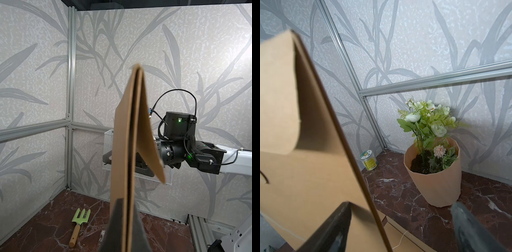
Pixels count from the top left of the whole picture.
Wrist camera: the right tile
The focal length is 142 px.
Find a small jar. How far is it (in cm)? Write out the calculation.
Pixel: (369, 160)
Opposite edges: (364, 151), (373, 169)
Span in the image = √((373 − 364)² + (169 − 151)²) = 20 px
True span ≈ 11.4 cm
Depth = focal length × true span / span in the image = 142 × 11.4 / 20 = 80.9 cm
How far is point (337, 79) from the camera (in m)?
0.80
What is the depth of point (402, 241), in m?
0.47
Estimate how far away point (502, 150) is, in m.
0.51
